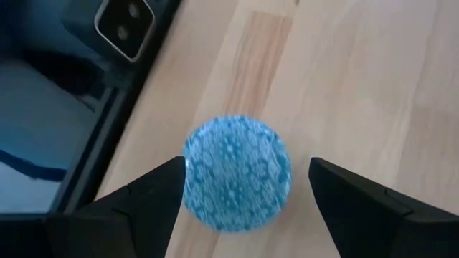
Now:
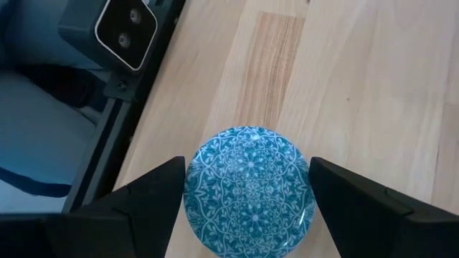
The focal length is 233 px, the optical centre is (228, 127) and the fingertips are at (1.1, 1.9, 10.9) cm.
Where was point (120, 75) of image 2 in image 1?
[118, 65]
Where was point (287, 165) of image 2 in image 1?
[263, 148]
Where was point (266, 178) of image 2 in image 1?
[242, 160]
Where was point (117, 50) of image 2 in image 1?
[116, 42]
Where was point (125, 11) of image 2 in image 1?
[125, 6]
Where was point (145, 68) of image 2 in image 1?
[141, 59]
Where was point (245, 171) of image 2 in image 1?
[224, 154]
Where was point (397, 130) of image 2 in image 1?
[369, 127]
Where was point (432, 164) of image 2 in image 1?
[398, 159]
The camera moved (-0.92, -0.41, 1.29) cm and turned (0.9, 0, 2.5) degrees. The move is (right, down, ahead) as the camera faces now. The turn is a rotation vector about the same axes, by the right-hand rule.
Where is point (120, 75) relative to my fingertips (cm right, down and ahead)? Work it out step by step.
Same point in image 1: (118, 65)
Lens distortion: small
Without the rotation = (118, 65) rotated by (-0.9, 0, -2.5) degrees = (116, 74)
Disparity in x = 116 - 120 = -4 px, too small to triangulate
Estimated depth ≈ 16.2 cm
Right of the camera = (x - centre x) * depth / focal length = (120 - 228) * 16.2 / 233 = -7.5 cm
Down from the camera = (y - centre y) * depth / focal length = (75 - 127) * 16.2 / 233 = -3.6 cm
Offset = (right, down, depth) - fingertips = (-7.5, -3.6, 16.2) - (1.1, 1.9, 10.9) = (-8.6, -5.5, 5.3) cm
Between the fingers? no
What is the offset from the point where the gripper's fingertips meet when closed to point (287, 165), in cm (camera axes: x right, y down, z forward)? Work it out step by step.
Same point in image 1: (263, 148)
Lens distortion: small
Without the rotation = (263, 148) rotated by (-0.9, 0, -2.5) degrees = (264, 150)
Disparity in x = 264 - 287 = -23 px
Pixels from centre = 264 - 228 = 36 px
Depth = (focal length * move right - pixels from centre * move ahead) / disparity = (233 * (-0.92) - 36 * 1.29) / (-23) = (-214.36 - 46.44) / (-23) = -260.8 / (-23) = 11.3 cm
Right of the camera = (x - centre x) * depth / focal length = (287 - 228) * 11.3 / 233 = 2.9 cm
Down from the camera = (y - centre y) * depth / focal length = (165 - 127) * 11.3 / 233 = 1.8 cm
Offset = (right, down, depth) - fingertips = (2.9, 1.8, 11.3) - (1.1, 1.9, 10.9) = (1.8, -0.1, 0.4) cm
Between the fingers? yes
